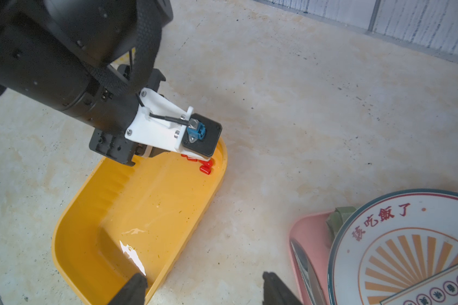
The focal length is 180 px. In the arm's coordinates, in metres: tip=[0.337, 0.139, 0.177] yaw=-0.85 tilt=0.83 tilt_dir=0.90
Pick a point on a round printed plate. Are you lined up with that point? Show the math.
Round printed plate: pixel (399, 263)
Where the gripper would land if lowered vertically: (229, 256)
Gap right in the picture: about 0.186 m
Gap up in the picture: about -0.002 m
Picture right, in the arm's axes = (cos(yaw), sin(yaw)) = (cos(-0.85), sin(-0.85)) = (0.660, -0.751)
Picture up, in the arm's axes = (-sin(yaw), cos(yaw)) = (0.751, 0.660)
Move = gap right * picture right + gap up * picture up = 0.186 * (0.660, -0.751) + (-0.002) * (0.751, 0.660) = (0.121, -0.141) m
Target = tip + move = (0.337, 0.139) + (0.121, -0.141) = (0.458, -0.002) m
Length of the move = sqrt(0.121^2 + (-0.141)^2) = 0.186 m
Lined up (within 0.02 m)? 0.186 >= 0.02, so no
